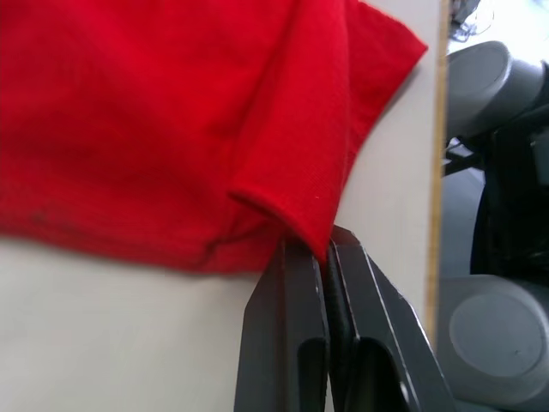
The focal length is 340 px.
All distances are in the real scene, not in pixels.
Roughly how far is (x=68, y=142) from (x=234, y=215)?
57 mm

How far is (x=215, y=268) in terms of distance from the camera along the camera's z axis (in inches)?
3.90

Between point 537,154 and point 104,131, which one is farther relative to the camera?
point 537,154

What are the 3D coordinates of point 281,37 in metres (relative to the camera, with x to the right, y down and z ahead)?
(0.003, -0.069, 0.138)

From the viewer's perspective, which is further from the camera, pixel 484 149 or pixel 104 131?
pixel 484 149

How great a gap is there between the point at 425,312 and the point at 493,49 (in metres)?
0.309

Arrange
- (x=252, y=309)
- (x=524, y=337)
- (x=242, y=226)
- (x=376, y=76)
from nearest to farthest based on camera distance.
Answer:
(x=252, y=309)
(x=242, y=226)
(x=376, y=76)
(x=524, y=337)

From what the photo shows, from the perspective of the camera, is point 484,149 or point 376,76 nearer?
point 376,76

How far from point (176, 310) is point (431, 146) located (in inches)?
4.71

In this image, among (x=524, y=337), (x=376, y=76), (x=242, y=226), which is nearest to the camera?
(x=242, y=226)

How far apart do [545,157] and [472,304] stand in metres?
0.135

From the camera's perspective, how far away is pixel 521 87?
11.69 inches

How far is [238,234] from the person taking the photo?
0.325 ft

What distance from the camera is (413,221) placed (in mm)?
126

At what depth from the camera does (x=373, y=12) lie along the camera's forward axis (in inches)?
5.76

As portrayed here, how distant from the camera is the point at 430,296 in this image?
0.377ft

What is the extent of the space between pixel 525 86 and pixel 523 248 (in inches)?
5.67

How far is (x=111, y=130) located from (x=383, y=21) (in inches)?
4.78

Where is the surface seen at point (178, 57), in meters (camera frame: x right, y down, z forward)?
(-0.036, -0.056, 0.128)

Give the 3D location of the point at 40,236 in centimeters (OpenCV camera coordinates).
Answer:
(-6.8, 0.9, 9.7)

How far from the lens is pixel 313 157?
0.274 feet

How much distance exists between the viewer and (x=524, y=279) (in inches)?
10.97

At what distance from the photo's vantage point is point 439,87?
159mm
